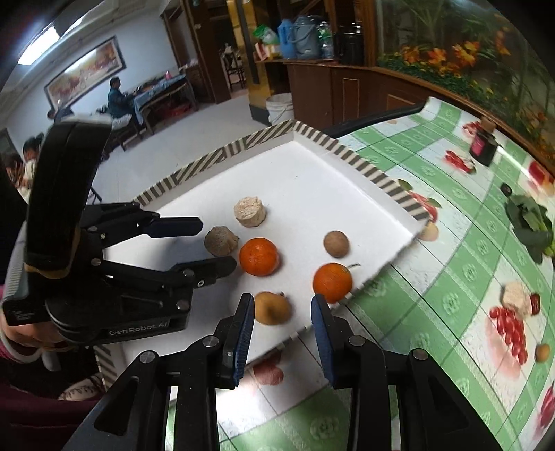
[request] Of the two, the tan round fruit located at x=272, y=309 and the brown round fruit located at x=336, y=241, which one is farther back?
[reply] brown round fruit
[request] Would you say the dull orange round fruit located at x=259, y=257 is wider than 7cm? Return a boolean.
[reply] false
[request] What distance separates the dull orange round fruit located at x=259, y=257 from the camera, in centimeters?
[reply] 16.9
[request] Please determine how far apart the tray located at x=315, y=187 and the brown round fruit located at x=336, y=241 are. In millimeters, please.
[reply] 89
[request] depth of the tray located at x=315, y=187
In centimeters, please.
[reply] 23.7
